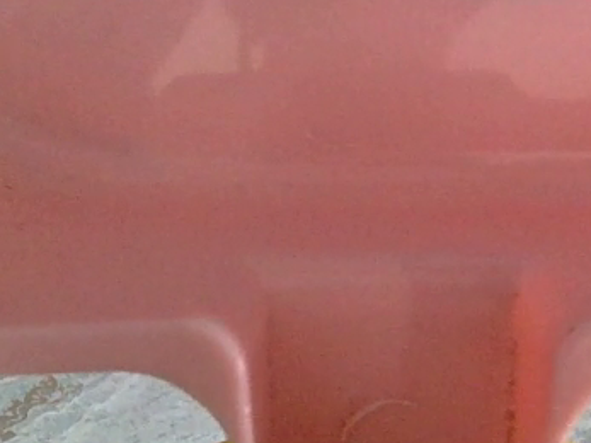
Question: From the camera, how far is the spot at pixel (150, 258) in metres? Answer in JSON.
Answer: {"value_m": 0.062}

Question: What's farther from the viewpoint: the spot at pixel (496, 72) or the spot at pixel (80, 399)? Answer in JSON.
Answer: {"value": "spot at pixel (80, 399)"}

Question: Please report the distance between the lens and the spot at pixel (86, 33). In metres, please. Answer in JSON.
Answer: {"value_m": 0.078}

